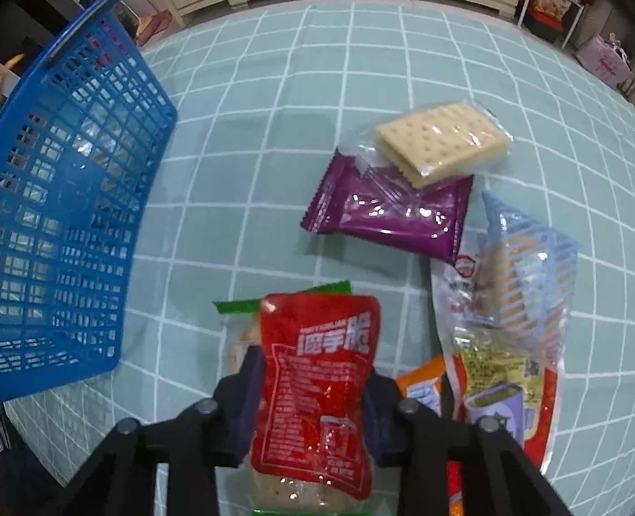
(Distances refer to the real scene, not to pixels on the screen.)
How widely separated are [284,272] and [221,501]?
0.448ft

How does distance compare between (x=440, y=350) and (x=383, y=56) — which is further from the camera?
(x=383, y=56)

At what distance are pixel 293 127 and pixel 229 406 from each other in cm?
14.0

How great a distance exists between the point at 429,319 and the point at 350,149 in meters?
0.09

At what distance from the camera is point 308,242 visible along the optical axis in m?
0.13

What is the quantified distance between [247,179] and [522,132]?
170mm

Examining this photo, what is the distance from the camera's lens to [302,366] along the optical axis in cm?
10.0

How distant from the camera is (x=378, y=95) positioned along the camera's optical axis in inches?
5.60

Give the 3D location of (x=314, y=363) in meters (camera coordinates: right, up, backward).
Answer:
(-0.001, -0.040, -0.099)

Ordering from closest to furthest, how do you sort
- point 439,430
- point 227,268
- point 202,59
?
point 439,430 → point 227,268 → point 202,59

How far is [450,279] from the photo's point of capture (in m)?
0.12

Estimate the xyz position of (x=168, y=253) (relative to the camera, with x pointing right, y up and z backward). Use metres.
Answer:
(-0.083, 0.004, -0.140)

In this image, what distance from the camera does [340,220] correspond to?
0.389ft

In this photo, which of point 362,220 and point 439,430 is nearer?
point 439,430

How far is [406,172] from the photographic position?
0.382 ft

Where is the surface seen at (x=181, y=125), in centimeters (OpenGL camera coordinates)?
(-9.4, 9.5, -16.2)

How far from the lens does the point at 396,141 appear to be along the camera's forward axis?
116 mm

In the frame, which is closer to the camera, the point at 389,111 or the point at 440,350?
the point at 440,350

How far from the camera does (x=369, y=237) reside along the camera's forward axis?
116mm

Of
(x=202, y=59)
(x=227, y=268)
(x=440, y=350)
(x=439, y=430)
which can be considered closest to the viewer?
(x=439, y=430)

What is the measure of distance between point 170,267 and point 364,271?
0.10 m

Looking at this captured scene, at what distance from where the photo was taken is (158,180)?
153mm

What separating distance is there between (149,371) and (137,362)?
0.01 meters
